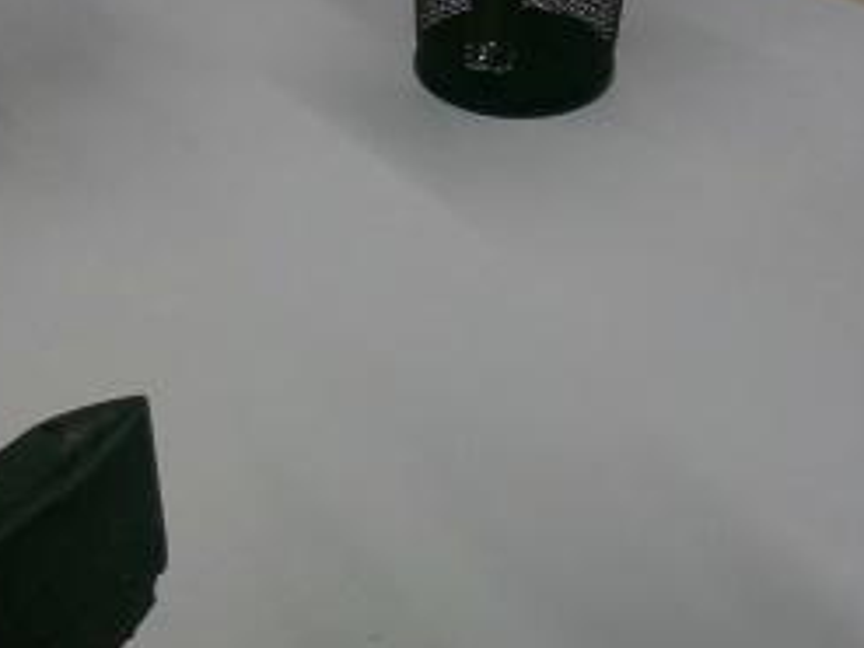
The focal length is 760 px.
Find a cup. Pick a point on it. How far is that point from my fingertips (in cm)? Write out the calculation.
Where the fingertips would meet: at (523, 435), depth ~ 11.2 cm
Cup: at (519, 22), depth ~ 26.5 cm
Ahead = object depth - fingertip depth = 26.5 - 11.2 = 15.3 cm
Right of the fingertips ~ 1.1 cm
Down from the fingertips ~ -13.3 cm
Distance = sqrt(ahead**2 + right**2 + down**2) = sqrt(15.3**2 + 1.1**2 + (-13.3)**2) = 20.3 cm
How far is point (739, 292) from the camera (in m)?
0.230
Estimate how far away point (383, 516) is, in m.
0.180
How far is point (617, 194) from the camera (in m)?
0.261
